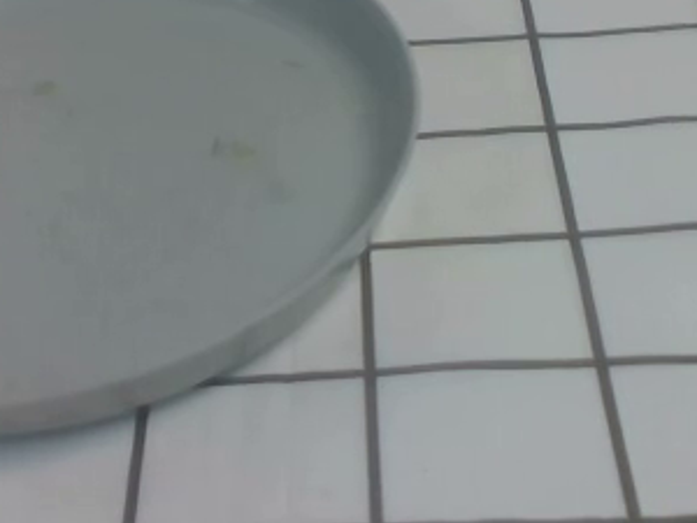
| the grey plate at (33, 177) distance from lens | 33.1cm |
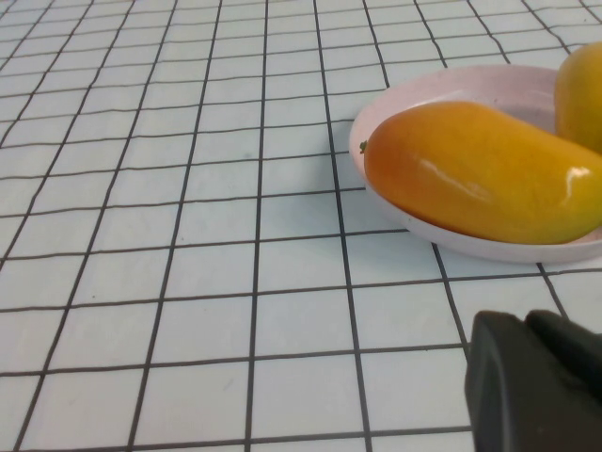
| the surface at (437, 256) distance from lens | 29.1cm |
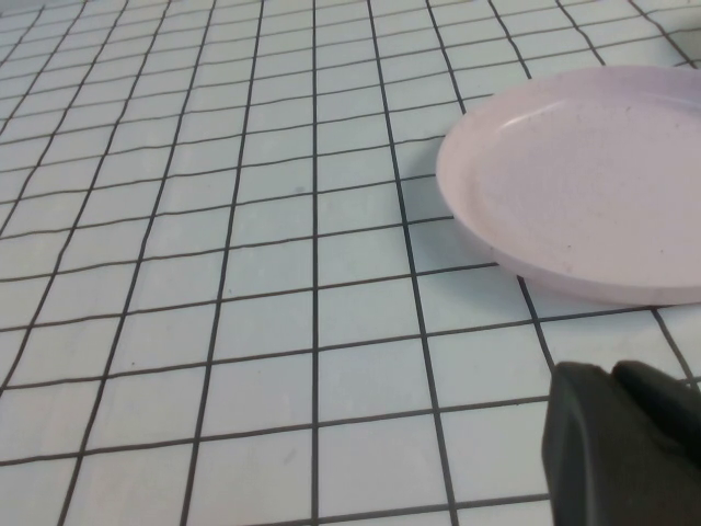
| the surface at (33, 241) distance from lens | 38.1cm |
